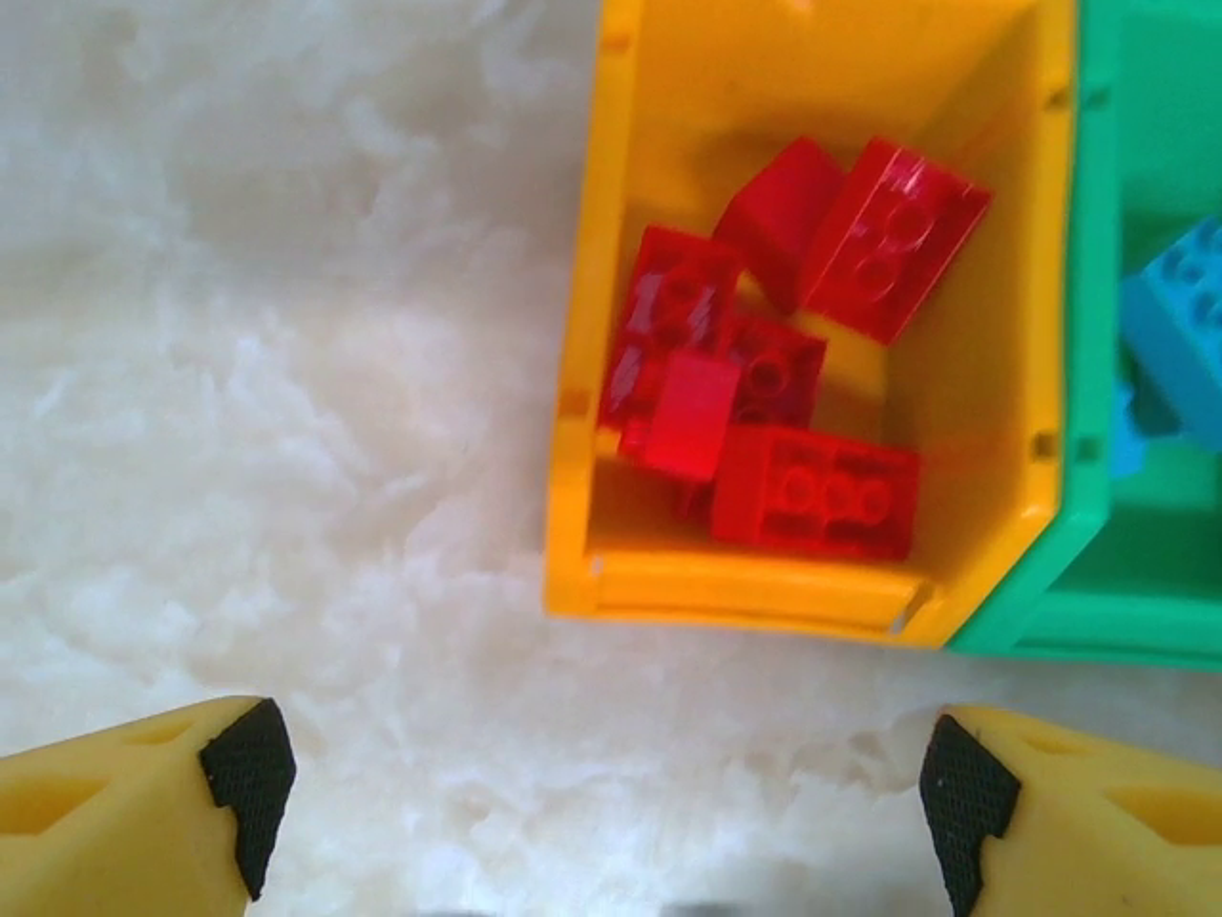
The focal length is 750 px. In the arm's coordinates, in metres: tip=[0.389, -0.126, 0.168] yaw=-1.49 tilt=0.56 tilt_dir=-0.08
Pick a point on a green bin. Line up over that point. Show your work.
Green bin: pixel (1089, 383)
Spot straight below the gripper: (556, 616)
Offset right in the picture ≈ 0.125 m
Offset up in the picture ≈ 0.063 m
Picture right, in the arm's axes = (cos(yaw), sin(yaw)) = (cos(-1.49), sin(-1.49)) = (0.081, -0.997)
Picture up, in the arm's axes = (-sin(yaw), cos(yaw)) = (0.997, 0.081)
Move = offset right * picture right + offset up * picture up = 0.125 * (0.081, -0.997) + 0.063 * (0.997, 0.081) = (0.073, -0.120) m
New position = tip + move = (0.389, -0.126) + (0.073, -0.120) = (0.462, -0.246) m
Length of the move = sqrt(0.073^2 + (-0.120)^2) = 0.140 m
Lined up already (within 0.02 m)? 0.140 >= 0.02, so no
